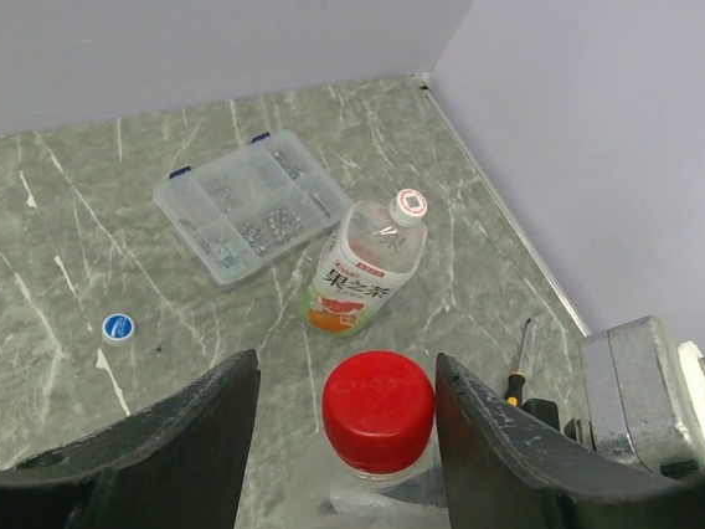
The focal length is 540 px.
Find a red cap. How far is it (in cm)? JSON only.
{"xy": [379, 397], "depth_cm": 14.7}
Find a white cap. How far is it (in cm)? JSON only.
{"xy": [407, 207], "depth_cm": 45.9}
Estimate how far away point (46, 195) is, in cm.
57.7
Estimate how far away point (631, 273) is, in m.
0.768
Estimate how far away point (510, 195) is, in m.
0.880
